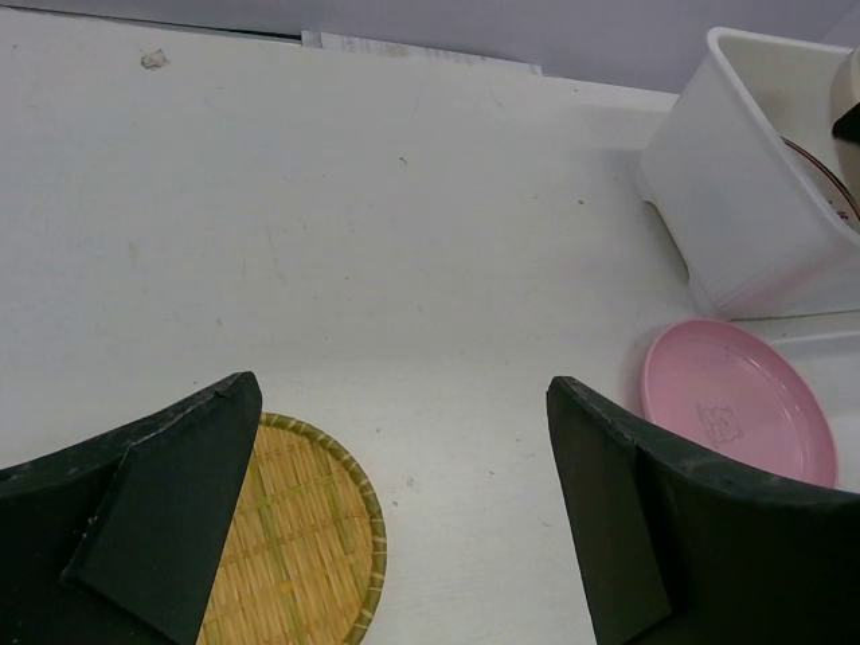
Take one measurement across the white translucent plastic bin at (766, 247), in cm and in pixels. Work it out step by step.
Actual size ~ 28.3 cm
Edges: (737, 31), (754, 316)
Size in the image = sqrt((754 - 737)**2 + (316 - 31)**2) = 286 px
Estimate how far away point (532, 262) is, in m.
0.523
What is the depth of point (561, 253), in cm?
53.9
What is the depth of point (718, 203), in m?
0.507
